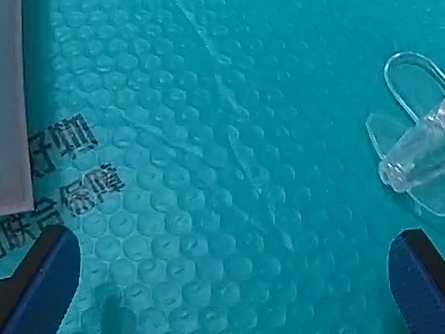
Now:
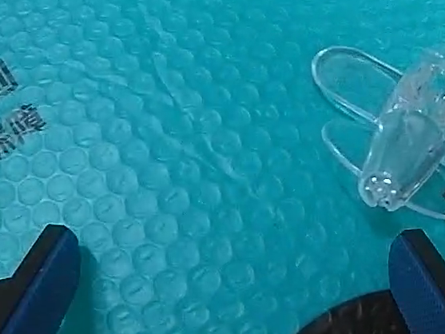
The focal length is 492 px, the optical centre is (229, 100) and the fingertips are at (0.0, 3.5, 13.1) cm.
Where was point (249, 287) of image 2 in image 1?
out of view
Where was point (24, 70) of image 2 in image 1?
[104, 129]
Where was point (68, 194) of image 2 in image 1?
[143, 254]
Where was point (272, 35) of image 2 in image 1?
[334, 112]
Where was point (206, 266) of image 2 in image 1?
[262, 330]
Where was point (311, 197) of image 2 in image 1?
[357, 272]
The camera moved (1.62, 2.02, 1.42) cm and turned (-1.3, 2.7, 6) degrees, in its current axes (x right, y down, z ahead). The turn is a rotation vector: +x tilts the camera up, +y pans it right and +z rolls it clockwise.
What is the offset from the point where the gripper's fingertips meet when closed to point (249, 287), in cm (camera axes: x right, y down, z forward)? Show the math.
In image 1: out of view, so can't triangulate
Estimated depth ~ 11.9 cm
Right of the camera ~ 0.5 cm
Down from the camera ~ 4.8 cm
Offset = (right, down, depth) - fingertips = (0.5, 4.8, 11.9) - (0.0, 3.5, 13.1) = (0.5, 1.3, -1.2) cm
Would the fingertips close on that exact spot? yes
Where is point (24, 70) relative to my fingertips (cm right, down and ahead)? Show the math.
In image 1: (104, 129)
Lens distortion: noticeable, but triangulation still works here
With the camera's turn undone = (104, 129) rotated by (1.3, -2.7, -6) degrees = (82, 132)
Parallax in y = 132 - 70 = 62 px
Pixels from centre = 132 - 100 = 32 px
Depth = (focal length * move down - pixels from centre * move ahead) / parallax = (492 * 2.02 - 32 * 1.42) / 62 = (993.84 - 45.44) / 62 = 948.4 / 62 = 15.3 cm
Right of the camera ~ -6.8 cm
Down from the camera ~ -1.0 cm
Offset = (right, down, depth) - fingertips = (-6.8, -1.0, 15.3) - (0.0, 3.5, 13.1) = (-6.8, -4.5, 2.2) cm
Would the fingertips close on that exact spot? no
